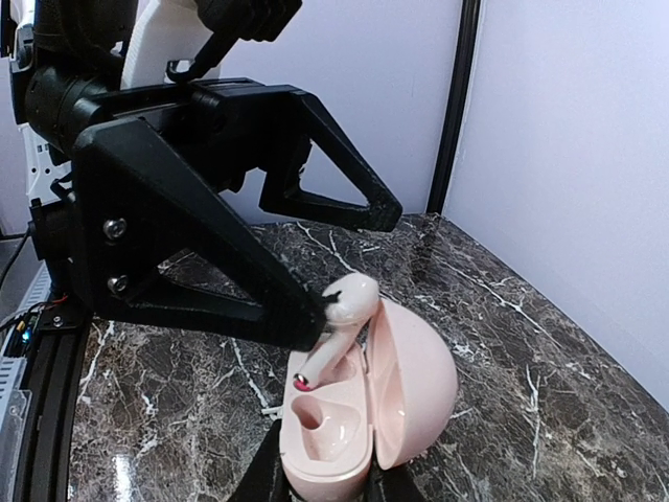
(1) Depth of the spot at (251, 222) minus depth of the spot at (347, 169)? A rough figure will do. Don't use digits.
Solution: Fifty-five centimetres
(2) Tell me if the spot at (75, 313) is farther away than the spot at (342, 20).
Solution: No
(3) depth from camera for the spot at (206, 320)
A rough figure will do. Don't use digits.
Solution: Ten centimetres
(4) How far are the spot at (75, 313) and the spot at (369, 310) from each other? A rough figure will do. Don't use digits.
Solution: Forty-six centimetres
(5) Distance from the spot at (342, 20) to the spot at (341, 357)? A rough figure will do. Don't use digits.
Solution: Sixty-eight centimetres
